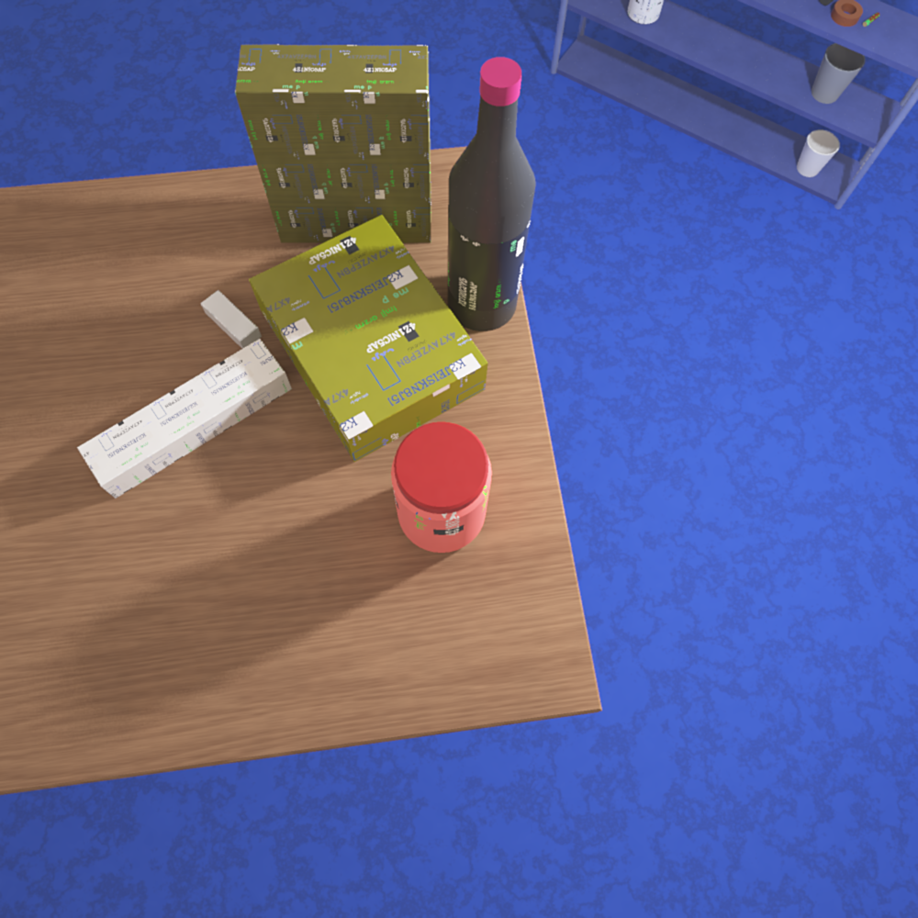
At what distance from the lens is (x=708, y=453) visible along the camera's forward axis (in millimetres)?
1718

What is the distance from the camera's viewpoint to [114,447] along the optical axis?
2.434 feet

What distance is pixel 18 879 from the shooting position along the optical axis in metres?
1.39

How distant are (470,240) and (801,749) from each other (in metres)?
1.27

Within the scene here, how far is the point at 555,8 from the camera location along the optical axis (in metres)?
2.21

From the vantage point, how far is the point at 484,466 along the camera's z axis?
64.3 centimetres

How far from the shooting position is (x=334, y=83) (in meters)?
0.69

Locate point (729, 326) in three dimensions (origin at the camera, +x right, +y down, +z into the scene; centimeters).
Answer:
(63.5, -31.2, 183.8)

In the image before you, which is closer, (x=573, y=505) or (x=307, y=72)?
(x=307, y=72)

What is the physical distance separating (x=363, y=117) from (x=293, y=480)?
34.6cm

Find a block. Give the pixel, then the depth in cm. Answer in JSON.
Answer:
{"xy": [230, 319], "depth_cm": 81.5}

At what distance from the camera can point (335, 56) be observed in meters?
0.70

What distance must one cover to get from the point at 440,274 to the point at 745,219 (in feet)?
4.50

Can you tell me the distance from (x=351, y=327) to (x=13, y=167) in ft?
5.54

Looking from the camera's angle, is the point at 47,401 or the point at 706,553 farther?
the point at 706,553

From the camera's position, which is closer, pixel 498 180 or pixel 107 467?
pixel 498 180

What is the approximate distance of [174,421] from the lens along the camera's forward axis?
753 millimetres

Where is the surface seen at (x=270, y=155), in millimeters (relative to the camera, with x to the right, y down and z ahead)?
(-181, -291, 751)
